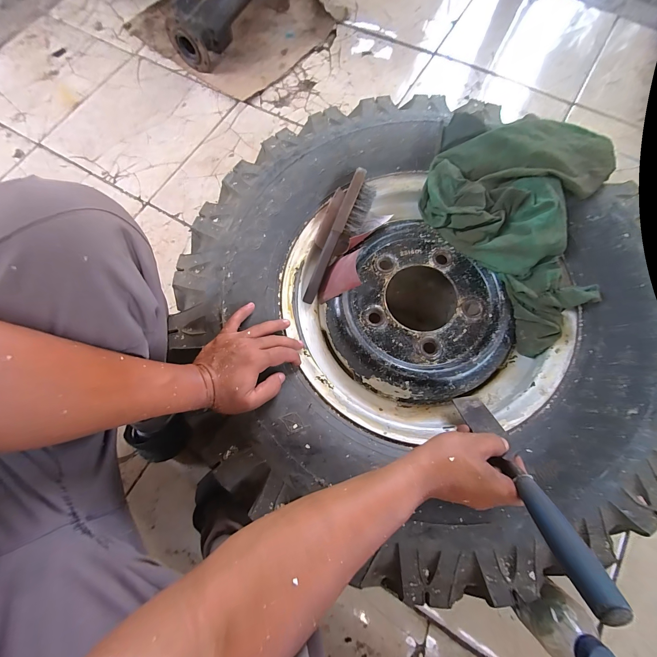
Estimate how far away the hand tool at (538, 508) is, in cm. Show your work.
Opposite edges: (464, 397), (622, 625)
Actual size across the line of sight ≈ 29.8 cm
Size in the image = √((622 − 464)² + (625 − 397)²) = 277 px
Focal length ≈ 290 px
Distance = focal length × actual size / size in the image = 290 × 29.8 / 277 = 31.2 cm
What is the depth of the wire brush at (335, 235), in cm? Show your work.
Opposite edges: (366, 175), (303, 301)
Actual size across the line of sight ≈ 23.2 cm
Size in the image = √((366 − 303)² + (301 − 175)²) = 141 px
Distance = focal length × actual size / size in the image = 290 × 23.2 / 141 = 47.7 cm
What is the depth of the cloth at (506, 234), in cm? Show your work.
Opposite edges: (528, 116), (528, 357)
Actual size across the line of sight ≈ 37.8 cm
Size in the image = 357 − 116 = 241 px
Distance = focal length × actual size / size in the image = 290 × 37.8 / 241 = 45.5 cm
